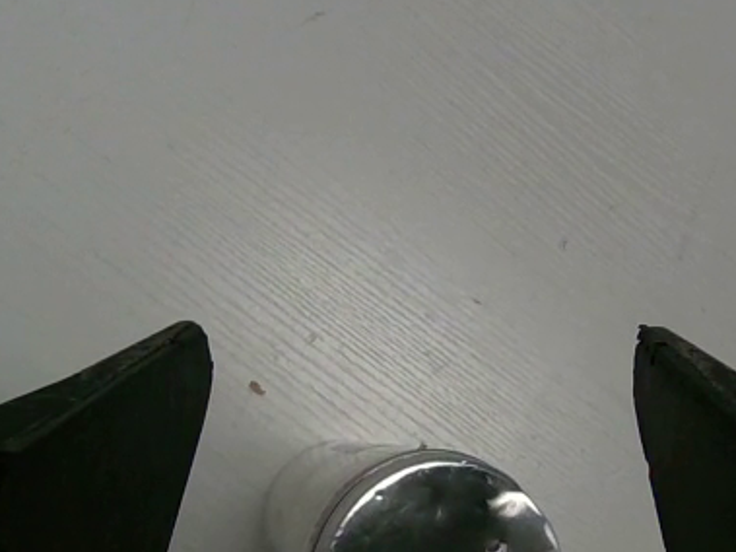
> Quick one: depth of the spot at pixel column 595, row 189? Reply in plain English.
Somewhere near 359 millimeters.
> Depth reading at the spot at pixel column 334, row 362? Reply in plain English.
Depth: 320 millimeters.
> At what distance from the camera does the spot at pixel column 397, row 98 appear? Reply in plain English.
About 348 millimeters.
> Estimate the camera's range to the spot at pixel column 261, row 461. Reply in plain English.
Around 307 millimeters.
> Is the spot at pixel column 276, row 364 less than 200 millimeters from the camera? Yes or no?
no
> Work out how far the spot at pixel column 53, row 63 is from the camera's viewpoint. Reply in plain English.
321 millimeters, roughly.
